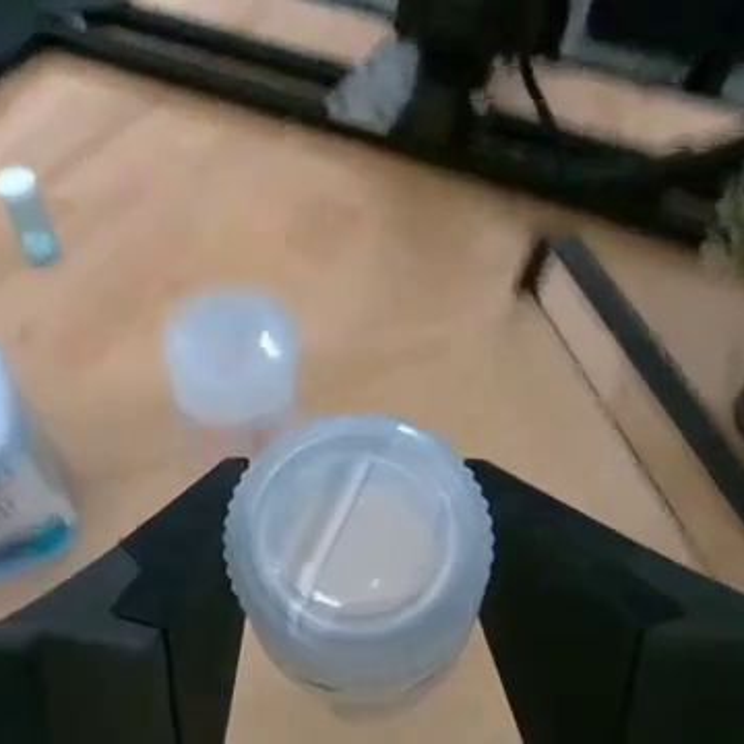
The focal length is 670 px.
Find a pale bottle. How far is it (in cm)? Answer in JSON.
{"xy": [358, 542], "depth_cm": 8.5}
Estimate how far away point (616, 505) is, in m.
0.199
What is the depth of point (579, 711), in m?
0.068
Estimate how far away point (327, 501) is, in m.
0.088
